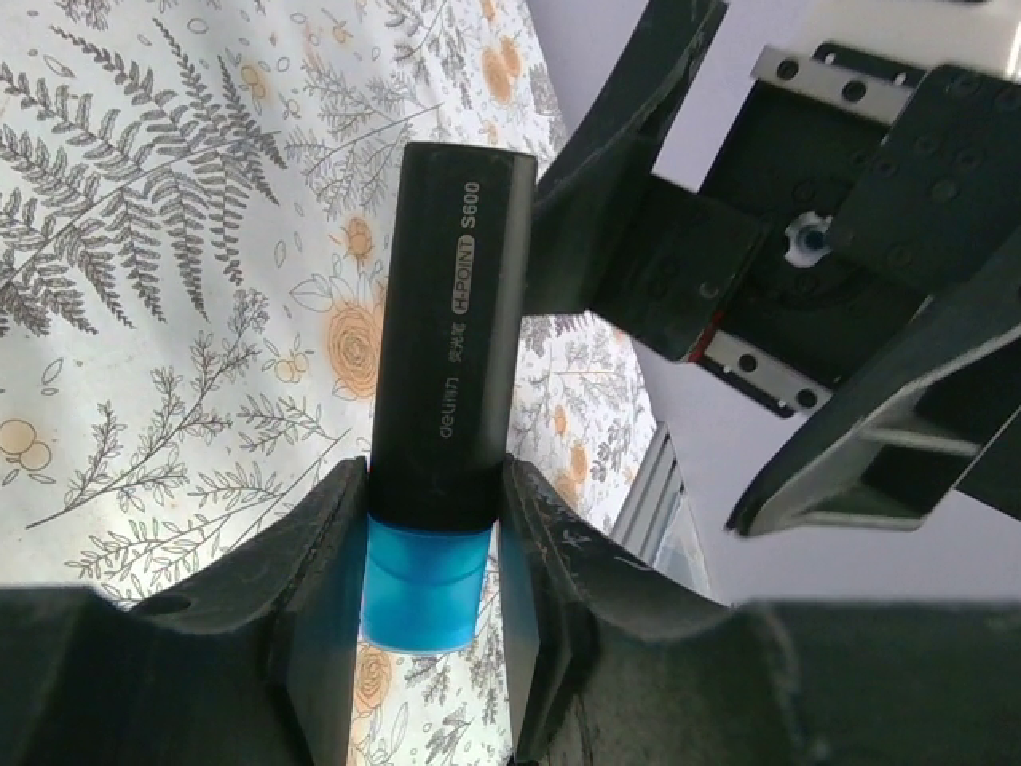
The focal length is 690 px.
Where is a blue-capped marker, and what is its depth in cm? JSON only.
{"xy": [468, 184], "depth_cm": 11.9}
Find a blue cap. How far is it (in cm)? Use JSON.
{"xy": [425, 565], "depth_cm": 13.9}
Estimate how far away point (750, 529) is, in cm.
13.1
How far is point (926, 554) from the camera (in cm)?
64.5
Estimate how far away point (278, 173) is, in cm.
29.1
